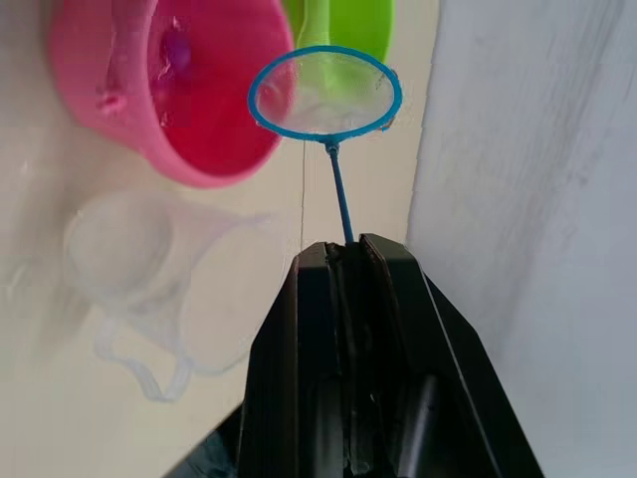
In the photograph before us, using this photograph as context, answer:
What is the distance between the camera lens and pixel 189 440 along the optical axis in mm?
419

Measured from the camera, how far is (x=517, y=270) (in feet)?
2.512

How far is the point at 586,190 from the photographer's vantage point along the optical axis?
0.646 m

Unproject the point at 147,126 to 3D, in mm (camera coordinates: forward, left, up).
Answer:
(183, 80, 52)

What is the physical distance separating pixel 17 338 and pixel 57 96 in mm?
153

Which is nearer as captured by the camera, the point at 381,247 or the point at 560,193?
the point at 381,247

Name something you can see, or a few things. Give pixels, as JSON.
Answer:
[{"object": "net", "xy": [326, 92]}]

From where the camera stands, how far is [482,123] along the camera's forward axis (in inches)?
27.39

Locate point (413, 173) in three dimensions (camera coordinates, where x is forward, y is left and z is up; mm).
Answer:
(754, -186, 121)

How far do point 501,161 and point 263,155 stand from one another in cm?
60.2

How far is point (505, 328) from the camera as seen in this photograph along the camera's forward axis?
82.6 cm

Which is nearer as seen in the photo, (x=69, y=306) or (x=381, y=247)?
(x=381, y=247)

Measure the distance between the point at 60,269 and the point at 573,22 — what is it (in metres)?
0.710

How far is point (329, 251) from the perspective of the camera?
0.083 meters

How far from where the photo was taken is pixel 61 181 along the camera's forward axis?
0.785 ft

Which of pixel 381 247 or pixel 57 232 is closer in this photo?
pixel 381 247

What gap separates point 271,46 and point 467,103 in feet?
1.891

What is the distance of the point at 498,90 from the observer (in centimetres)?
65.7
